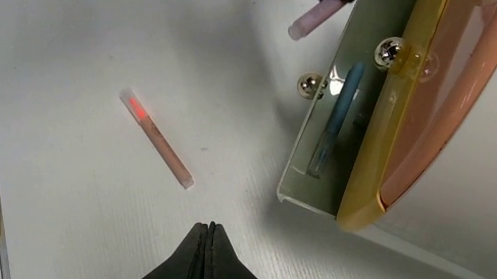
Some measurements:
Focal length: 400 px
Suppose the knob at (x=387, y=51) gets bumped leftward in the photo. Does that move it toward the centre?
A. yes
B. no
A. yes
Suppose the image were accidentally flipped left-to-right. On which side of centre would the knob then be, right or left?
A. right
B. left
B. left
